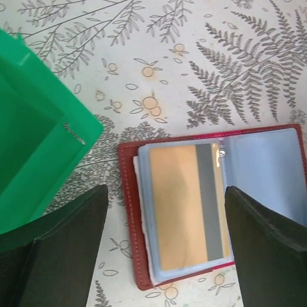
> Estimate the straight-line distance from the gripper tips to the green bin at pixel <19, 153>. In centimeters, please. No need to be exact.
It's 10cm.
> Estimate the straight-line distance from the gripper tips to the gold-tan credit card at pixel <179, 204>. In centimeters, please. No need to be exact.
It's 5cm.
